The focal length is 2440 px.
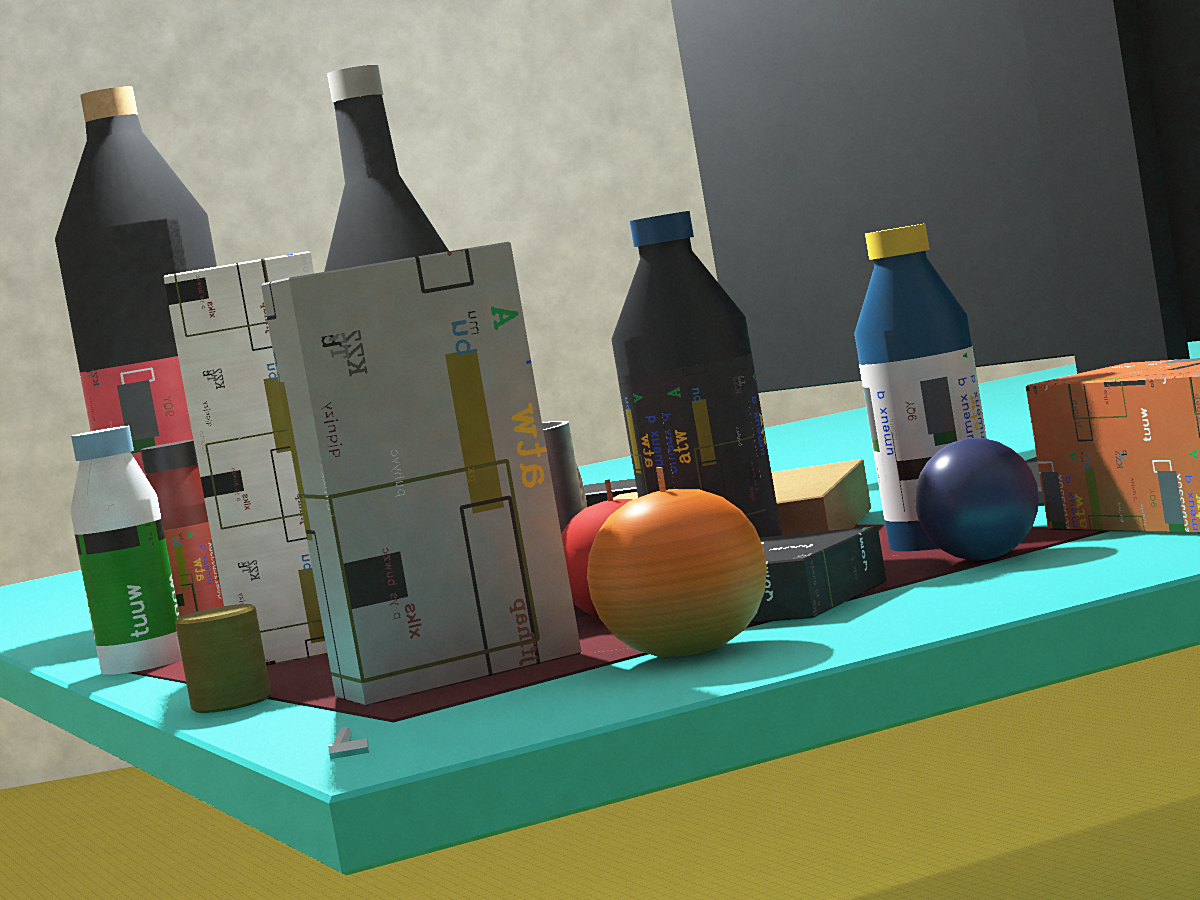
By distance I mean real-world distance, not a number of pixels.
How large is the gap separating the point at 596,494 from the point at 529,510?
0.434 meters

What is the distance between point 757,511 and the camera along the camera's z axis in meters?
1.181

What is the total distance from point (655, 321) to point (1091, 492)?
0.223 m

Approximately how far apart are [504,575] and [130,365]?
40.7cm

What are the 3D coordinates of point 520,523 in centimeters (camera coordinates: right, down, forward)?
(-3.4, 3.2, 104.4)

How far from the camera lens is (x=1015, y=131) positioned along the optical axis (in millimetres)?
1358

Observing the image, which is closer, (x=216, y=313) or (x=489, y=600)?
(x=489, y=600)

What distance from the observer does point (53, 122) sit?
443.0cm

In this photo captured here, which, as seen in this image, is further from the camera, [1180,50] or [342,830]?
[1180,50]

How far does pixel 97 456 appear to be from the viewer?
1.243 m

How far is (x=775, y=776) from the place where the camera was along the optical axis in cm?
352.0

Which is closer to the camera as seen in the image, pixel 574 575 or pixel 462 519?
pixel 462 519

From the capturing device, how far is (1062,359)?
4.529 m

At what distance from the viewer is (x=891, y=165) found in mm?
1413

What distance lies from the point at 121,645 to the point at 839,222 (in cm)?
49.4

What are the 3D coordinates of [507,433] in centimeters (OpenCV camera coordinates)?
(-4.0, -0.7, 104.2)

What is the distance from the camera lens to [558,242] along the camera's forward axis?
4.479 metres
